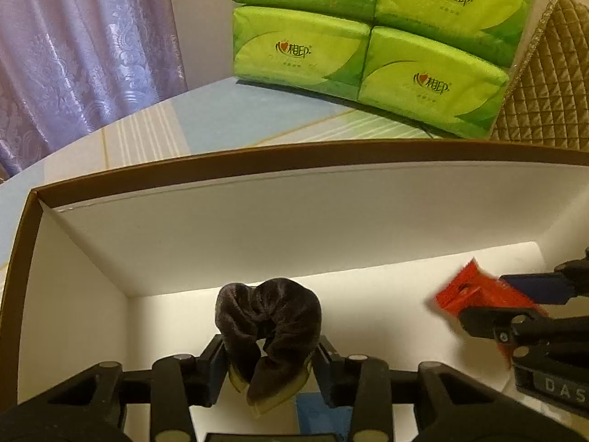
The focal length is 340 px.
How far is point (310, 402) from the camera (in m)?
0.177
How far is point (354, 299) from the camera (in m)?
0.210
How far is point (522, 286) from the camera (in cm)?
16.1
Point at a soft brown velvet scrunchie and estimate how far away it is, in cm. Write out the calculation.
Location: (279, 310)
Edge pixels: (264, 282), (277, 405)
Size in pixels = √((277 - 264)² + (405 - 282)²) = 124 px
True size ≈ 5.2 cm
Distance from the camera = focal length · true size / size in pixels = 340 · 5.2 / 124 = 14.3 cm
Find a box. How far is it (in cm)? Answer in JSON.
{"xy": [121, 261], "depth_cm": 16.7}
